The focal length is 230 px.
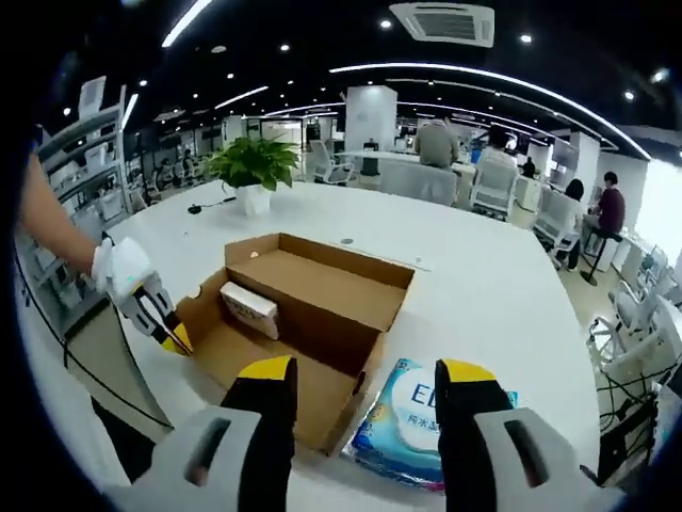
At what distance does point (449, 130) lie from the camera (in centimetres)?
219.0

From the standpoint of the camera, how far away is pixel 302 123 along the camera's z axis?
5396mm

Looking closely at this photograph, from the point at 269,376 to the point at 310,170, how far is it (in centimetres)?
305.7

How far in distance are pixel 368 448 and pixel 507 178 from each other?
2.563 m

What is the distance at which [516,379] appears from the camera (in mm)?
269

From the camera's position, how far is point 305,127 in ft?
17.837

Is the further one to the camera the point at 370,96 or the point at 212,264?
the point at 370,96

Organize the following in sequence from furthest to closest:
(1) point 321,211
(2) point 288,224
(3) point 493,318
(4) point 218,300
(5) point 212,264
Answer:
(1) point 321,211 → (2) point 288,224 → (5) point 212,264 → (3) point 493,318 → (4) point 218,300

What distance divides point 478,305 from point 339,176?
2.761 meters

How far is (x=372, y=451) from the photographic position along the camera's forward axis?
132 millimetres

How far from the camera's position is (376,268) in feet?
1.312

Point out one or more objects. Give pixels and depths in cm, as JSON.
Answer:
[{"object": "white table", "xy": [480, 298], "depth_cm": 44.9}, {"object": "small medicine carton", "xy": [248, 310], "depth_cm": 31.4}, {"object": "open shoe box", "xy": [320, 320], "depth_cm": 29.0}, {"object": "blue wipes pack", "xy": [421, 432], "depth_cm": 12.9}]

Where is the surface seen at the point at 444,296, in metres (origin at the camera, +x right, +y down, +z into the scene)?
(0.186, 0.074, 0.456)

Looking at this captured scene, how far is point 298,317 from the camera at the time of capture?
30.8 centimetres

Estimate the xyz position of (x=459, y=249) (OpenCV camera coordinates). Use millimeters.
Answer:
(312, -38, 645)

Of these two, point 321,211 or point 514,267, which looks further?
point 321,211

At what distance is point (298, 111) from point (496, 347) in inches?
284.05

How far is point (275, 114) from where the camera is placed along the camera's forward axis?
5539 millimetres
